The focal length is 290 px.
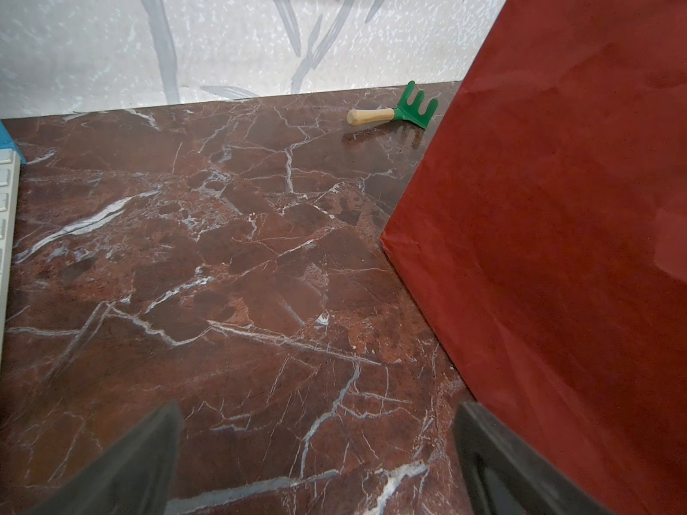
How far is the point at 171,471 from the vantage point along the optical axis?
8.7 centimetres

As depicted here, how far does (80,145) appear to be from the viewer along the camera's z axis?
293 mm

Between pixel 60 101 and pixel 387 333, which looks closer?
pixel 387 333

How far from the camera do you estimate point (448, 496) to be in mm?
192

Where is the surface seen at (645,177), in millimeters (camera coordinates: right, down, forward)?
(127, -32, 136)

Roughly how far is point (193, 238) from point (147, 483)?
215 mm

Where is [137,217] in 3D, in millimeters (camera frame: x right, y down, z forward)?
(-196, -35, 256)

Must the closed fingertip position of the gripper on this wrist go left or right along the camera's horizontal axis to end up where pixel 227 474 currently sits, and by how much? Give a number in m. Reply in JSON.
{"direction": "left", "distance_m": 0.060}

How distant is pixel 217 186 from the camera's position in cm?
30.6

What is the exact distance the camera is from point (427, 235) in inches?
9.87

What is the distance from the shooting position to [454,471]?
0.662 feet

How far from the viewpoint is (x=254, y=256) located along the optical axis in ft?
0.87

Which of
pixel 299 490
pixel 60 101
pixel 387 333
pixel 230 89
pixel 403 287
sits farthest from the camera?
pixel 230 89

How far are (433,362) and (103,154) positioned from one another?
0.39 m

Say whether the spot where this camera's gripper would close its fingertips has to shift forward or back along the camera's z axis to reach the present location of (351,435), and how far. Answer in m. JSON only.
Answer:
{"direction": "forward", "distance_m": 0.102}

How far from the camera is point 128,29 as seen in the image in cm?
32.9

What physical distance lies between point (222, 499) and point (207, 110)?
0.42 m

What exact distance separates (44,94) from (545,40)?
1.651 feet

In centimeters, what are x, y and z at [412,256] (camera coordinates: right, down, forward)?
(6.1, -0.1, 26.6)

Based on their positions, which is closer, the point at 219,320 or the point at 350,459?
the point at 350,459

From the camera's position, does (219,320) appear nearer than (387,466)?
No

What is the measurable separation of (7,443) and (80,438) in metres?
0.04

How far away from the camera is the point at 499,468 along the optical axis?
0.08 m

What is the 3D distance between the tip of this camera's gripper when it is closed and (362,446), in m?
0.12

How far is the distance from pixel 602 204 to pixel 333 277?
18.6cm

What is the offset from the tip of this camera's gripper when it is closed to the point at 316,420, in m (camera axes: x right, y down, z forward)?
(-0.010, 0.054, 0.102)

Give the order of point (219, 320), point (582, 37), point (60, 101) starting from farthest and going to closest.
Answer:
1. point (60, 101)
2. point (219, 320)
3. point (582, 37)
